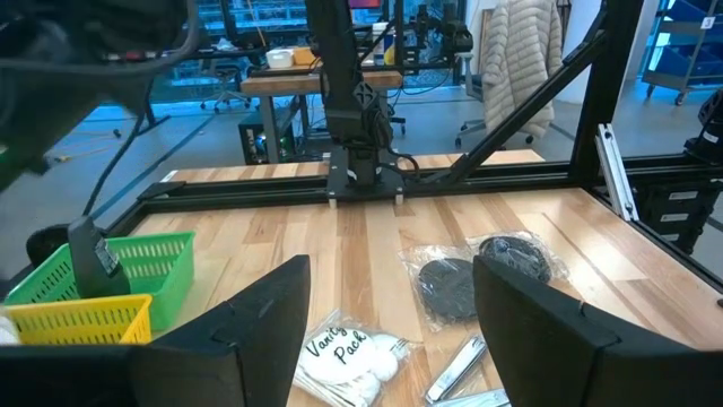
> Does the sachet at x=351, y=356 lie on the left-hand or right-hand side of the gripper?
Left
> How far forward must the end effector still travel before its fingertips come level with the sachet at x=351, y=356? (in inches) No need to be exact. Don't use digits.
Six inches
